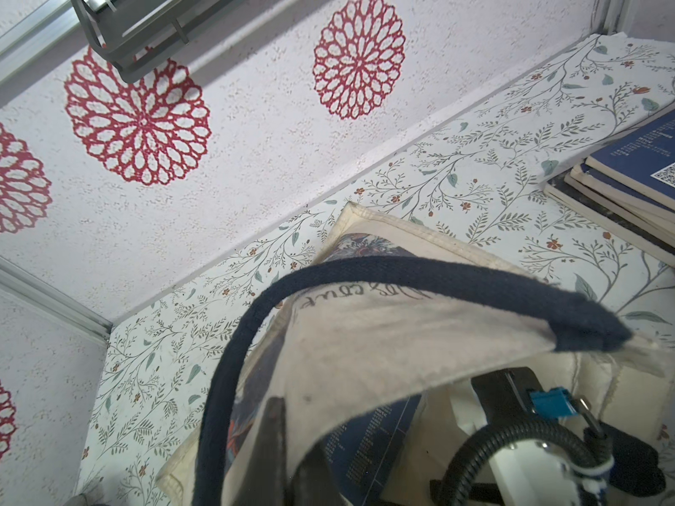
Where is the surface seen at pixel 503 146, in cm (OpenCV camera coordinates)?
(26.4, -16.3, 50.8)

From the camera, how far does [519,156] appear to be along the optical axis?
0.484m

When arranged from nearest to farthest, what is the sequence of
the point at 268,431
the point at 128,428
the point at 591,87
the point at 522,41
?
the point at 268,431, the point at 128,428, the point at 591,87, the point at 522,41

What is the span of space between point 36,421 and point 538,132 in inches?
36.93

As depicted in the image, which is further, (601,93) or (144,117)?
(601,93)

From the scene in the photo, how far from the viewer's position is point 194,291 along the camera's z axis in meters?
0.547

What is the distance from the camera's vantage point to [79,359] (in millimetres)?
522

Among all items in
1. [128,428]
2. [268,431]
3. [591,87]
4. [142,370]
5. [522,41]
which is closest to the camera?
[268,431]

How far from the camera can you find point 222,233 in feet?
1.900

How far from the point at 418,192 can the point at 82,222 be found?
59.6 cm

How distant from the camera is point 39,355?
1.482ft

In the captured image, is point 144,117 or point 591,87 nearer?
point 144,117

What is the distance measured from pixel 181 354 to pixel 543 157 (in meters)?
0.645

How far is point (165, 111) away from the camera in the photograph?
0.407 metres

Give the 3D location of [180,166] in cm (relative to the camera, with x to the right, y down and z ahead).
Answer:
(-28.1, -14.4, 46.5)

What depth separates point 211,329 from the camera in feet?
1.560

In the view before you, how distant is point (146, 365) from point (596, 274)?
654 mm

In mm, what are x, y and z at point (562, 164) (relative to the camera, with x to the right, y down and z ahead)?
(308, -116, 450)

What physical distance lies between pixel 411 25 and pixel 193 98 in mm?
377

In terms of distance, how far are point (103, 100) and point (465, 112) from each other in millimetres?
630

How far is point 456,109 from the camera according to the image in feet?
2.007

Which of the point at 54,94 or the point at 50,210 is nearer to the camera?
the point at 54,94

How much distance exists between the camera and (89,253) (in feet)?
1.583
